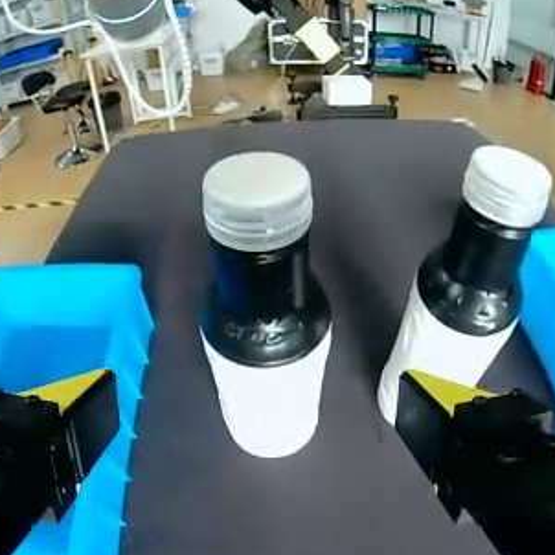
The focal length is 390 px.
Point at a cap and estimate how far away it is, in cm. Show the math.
Pixel: (256, 195)
Edge pixels: (203, 202), (311, 202)
Apparent span = 311 - 203 = 108 px
Actual span ~ 3.7 cm
Depth = focal length * actual span / apparent span = 390 * 3.7 / 108 = 13.4 cm
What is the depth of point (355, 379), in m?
0.285
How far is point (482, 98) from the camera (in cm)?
316.0
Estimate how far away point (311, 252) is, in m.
0.404
